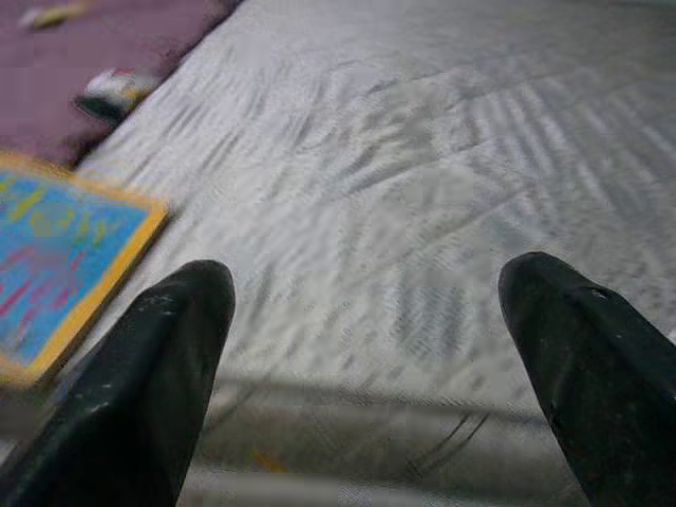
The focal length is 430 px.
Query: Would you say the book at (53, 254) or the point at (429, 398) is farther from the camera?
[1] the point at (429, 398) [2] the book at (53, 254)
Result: 2
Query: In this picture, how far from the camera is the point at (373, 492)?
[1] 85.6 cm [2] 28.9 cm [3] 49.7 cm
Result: 2
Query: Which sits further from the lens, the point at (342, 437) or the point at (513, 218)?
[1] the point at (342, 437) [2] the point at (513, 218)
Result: 2
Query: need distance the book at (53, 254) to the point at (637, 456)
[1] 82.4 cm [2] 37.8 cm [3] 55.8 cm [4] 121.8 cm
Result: 2
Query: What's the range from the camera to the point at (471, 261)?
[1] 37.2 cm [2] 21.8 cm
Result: 1
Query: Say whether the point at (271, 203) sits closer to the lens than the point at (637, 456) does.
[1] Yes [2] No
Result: 2
